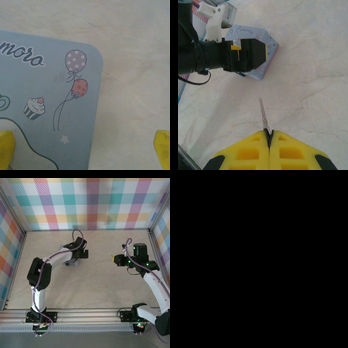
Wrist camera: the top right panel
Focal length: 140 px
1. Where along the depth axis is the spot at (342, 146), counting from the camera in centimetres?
25.8
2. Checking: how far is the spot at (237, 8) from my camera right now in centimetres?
64.1
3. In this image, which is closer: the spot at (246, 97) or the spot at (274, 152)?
spot at (274, 152)
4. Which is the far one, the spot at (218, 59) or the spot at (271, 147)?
spot at (218, 59)
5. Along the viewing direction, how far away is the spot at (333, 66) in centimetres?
31.0
